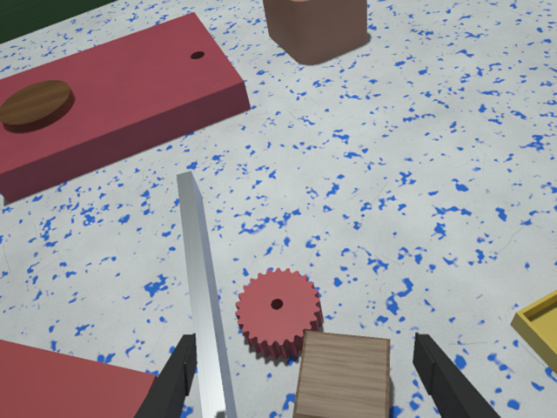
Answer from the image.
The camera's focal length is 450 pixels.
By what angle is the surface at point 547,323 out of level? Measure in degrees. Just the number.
0
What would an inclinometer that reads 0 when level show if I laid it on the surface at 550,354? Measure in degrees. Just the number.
89
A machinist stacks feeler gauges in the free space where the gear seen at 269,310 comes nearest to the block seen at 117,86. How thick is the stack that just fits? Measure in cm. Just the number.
14.0
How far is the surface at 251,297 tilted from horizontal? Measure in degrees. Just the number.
0
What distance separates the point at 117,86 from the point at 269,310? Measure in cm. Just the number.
21.3
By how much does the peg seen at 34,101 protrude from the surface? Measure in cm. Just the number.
0.7
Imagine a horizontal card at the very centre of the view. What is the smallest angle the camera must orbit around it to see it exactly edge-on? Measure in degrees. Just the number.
48
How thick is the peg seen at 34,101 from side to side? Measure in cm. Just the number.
5.1
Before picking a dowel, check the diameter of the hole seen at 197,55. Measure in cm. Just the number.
1.1
